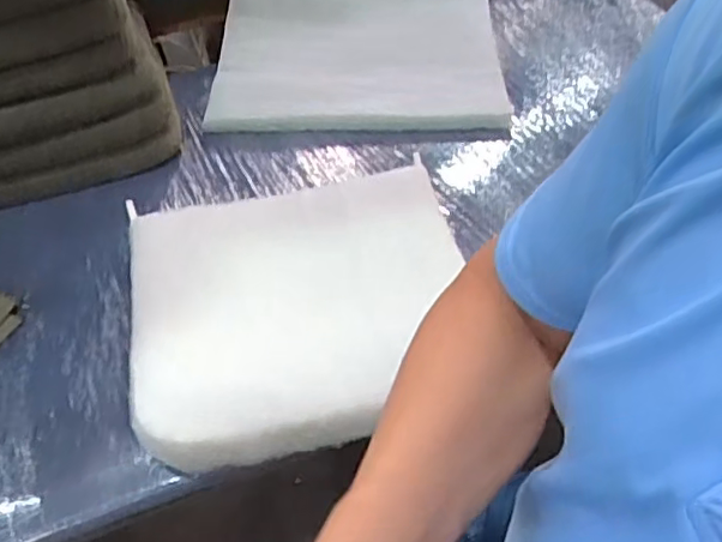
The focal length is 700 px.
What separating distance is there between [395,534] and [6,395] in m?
0.762

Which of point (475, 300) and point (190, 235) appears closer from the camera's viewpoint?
point (475, 300)

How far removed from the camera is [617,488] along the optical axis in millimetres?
295

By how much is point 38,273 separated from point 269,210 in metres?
0.409

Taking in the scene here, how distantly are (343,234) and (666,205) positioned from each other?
2.496 feet

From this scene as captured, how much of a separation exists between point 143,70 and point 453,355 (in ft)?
3.116

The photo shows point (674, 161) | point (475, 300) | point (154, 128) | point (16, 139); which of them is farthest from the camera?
point (154, 128)

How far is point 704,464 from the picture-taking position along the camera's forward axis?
0.249m

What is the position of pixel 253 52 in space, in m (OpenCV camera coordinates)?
(-0.218, -0.445, 1.425)

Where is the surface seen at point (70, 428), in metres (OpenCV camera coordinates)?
(-0.379, 0.206, 0.914)

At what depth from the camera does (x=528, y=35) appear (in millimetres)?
1426

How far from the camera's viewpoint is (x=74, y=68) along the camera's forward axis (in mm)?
1070

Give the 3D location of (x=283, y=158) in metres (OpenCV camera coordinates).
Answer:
(-0.136, -0.197, 1.233)

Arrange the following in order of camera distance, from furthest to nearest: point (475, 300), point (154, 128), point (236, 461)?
1. point (154, 128)
2. point (236, 461)
3. point (475, 300)

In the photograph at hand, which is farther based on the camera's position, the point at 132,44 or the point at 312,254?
the point at 132,44

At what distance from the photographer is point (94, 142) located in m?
1.166

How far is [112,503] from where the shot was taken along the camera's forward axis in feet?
2.729

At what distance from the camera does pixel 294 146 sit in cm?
127.3

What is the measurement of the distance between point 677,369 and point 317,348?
67.8 cm

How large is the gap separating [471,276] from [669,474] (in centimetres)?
20.1

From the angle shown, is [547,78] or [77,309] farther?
[547,78]

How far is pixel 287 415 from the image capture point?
83.9cm

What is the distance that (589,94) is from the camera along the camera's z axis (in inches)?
50.53
